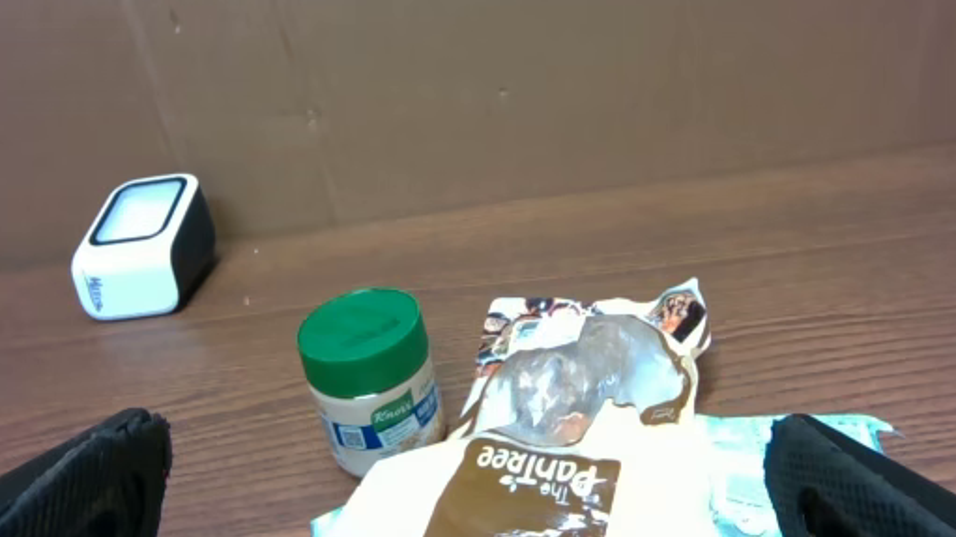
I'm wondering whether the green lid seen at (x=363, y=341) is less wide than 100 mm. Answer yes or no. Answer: yes
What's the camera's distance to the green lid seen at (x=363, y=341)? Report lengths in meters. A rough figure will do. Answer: The depth is 0.30 m.
